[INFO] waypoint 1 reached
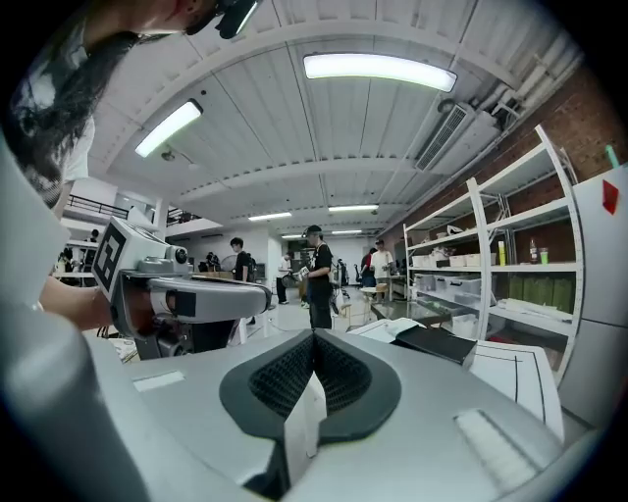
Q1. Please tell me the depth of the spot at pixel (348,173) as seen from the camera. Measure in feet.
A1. Around 8.8 feet.

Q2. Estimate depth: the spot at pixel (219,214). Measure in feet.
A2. Around 14.0 feet.

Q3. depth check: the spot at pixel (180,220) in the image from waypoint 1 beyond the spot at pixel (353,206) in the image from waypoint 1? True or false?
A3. True.

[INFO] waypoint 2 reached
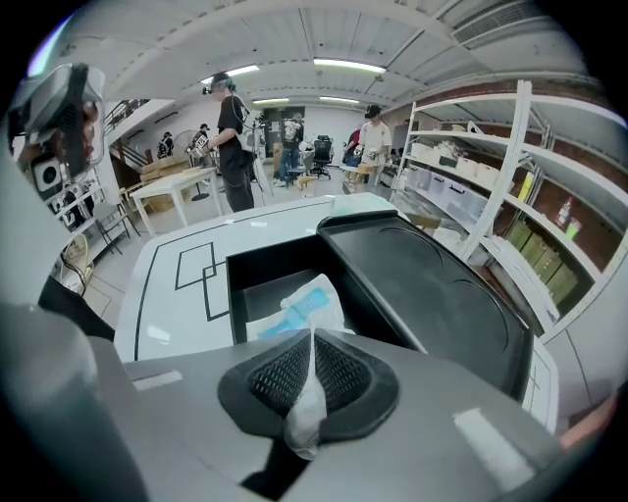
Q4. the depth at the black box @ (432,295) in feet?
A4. Around 0.3 feet.

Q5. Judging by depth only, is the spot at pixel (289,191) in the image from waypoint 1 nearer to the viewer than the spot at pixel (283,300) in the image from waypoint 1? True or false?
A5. True.

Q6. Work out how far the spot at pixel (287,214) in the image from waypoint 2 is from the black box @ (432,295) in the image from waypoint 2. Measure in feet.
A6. Around 1.1 feet.

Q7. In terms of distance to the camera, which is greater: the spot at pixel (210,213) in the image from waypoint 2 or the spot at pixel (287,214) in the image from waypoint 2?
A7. The spot at pixel (210,213) in the image from waypoint 2.

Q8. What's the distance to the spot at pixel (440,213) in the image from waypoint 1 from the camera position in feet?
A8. Around 6.1 feet.

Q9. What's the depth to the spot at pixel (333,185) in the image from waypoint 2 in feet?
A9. Around 12.0 feet.

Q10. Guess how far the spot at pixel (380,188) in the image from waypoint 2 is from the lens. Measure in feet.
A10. Around 3.9 feet.

